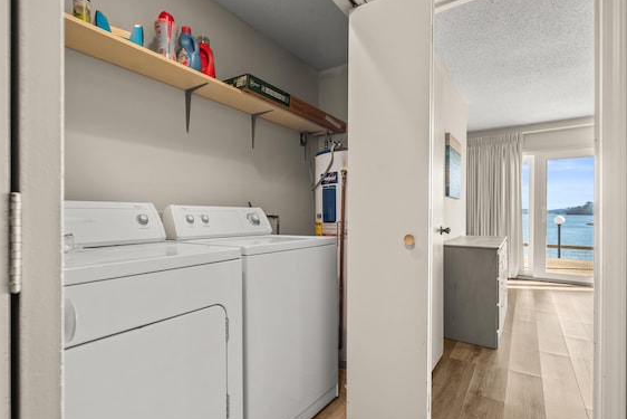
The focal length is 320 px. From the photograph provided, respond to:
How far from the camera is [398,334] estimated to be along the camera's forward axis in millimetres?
1432

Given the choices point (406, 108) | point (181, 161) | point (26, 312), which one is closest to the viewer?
point (26, 312)

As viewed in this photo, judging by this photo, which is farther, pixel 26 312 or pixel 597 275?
pixel 597 275

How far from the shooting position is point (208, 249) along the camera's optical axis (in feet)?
3.84

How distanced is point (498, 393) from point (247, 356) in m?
1.59

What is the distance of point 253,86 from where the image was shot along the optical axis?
188 centimetres

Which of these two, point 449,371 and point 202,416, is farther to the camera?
point 449,371

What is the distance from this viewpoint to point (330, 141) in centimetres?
278

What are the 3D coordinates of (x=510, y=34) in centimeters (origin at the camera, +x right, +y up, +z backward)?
(156, 139, -257)

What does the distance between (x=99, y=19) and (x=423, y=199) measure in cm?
160

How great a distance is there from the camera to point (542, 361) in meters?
2.31

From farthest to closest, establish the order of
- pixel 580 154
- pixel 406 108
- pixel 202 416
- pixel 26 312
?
1. pixel 580 154
2. pixel 406 108
3. pixel 202 416
4. pixel 26 312

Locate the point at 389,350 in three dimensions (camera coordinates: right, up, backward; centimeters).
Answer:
(35, -65, -145)

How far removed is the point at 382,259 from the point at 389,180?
0.37 m

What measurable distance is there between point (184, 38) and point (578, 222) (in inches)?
227

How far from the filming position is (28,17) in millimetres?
390

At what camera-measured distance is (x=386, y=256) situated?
1474mm

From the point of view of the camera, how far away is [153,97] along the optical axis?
5.73 feet

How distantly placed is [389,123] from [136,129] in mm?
1306

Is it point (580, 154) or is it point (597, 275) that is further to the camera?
point (580, 154)

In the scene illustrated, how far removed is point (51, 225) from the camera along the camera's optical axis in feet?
1.34

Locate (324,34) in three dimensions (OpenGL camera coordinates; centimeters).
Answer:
(8, 133, -243)

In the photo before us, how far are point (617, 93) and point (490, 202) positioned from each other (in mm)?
4606
